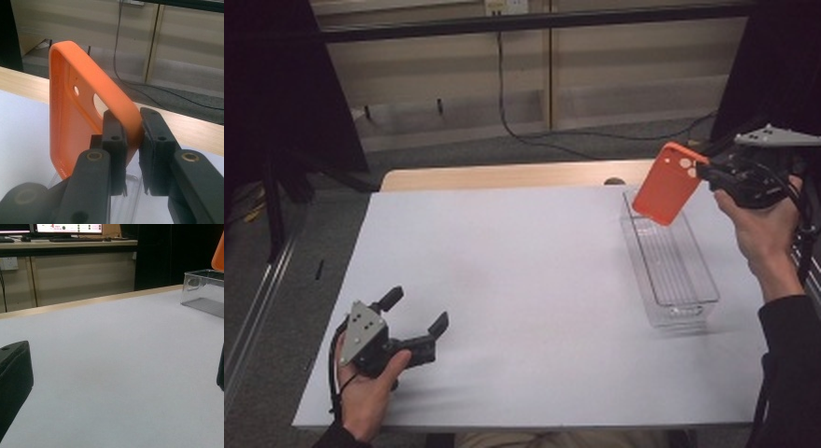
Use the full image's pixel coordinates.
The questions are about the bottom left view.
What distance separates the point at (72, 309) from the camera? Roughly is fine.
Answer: It's about 44 centimeters away.
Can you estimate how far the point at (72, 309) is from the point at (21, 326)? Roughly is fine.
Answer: The distance is about 12 centimeters.
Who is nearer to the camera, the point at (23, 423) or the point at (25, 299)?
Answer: The point at (23, 423) is closer.
